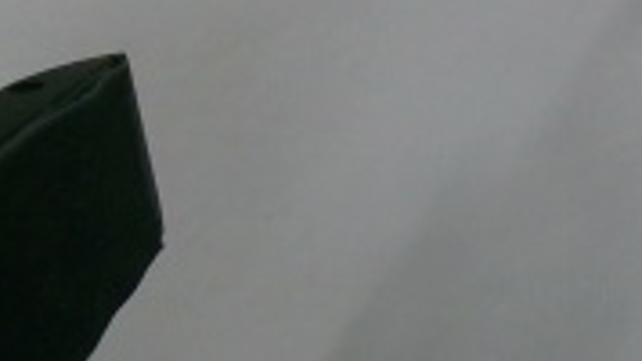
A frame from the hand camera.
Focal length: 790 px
distance from the surface at x=340, y=229 to the surface at x=355, y=337 is roughly two centimetres
The surface at x=340, y=229 is at a depth of sixteen centimetres.
The estimated depth of the surface at x=178, y=30 from the camera is nineteen centimetres.
The range from the camera to the surface at x=185, y=268 is seventeen centimetres.
